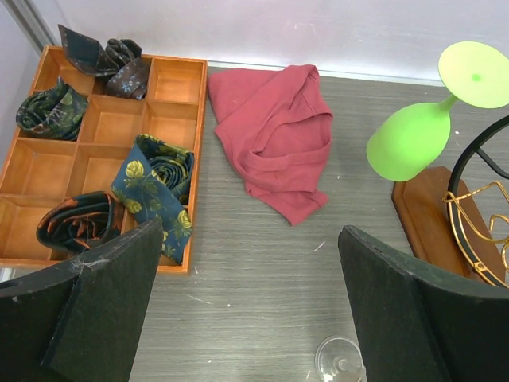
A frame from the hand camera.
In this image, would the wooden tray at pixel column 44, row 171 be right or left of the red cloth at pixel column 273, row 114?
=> left
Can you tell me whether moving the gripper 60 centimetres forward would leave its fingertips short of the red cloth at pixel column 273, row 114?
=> no
